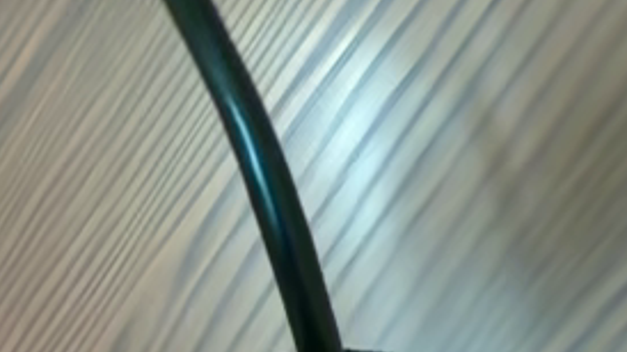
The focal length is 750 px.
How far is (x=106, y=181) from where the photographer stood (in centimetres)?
27.5

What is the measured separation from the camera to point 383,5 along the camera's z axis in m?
0.246

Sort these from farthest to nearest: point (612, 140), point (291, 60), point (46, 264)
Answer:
point (46, 264), point (291, 60), point (612, 140)

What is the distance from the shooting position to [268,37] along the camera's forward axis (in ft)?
0.839

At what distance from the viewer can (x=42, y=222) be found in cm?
28.3

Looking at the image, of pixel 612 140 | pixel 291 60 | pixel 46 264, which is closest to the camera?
pixel 612 140

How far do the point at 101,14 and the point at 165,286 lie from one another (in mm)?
101

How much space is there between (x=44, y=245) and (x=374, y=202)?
0.126 m

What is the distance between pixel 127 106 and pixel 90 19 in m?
0.035

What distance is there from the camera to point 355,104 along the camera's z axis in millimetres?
251

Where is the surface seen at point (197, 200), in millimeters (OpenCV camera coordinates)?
(-41, 8, 268)

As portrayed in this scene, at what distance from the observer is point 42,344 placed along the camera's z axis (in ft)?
0.944

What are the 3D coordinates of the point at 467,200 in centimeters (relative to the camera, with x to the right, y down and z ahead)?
(5.2, 0.8, 24.6)

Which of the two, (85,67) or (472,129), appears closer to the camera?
(472,129)

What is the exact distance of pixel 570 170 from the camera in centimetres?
23.7

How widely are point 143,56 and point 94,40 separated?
0.020 metres

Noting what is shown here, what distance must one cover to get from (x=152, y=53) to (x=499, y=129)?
0.125m

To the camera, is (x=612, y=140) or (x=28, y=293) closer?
(x=612, y=140)

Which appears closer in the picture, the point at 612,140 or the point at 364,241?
the point at 612,140

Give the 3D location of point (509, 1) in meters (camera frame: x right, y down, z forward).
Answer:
(0.064, -0.057, 0.236)

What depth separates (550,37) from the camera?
234 mm

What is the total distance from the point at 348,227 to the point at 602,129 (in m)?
0.090

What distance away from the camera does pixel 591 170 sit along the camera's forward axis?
0.773 feet
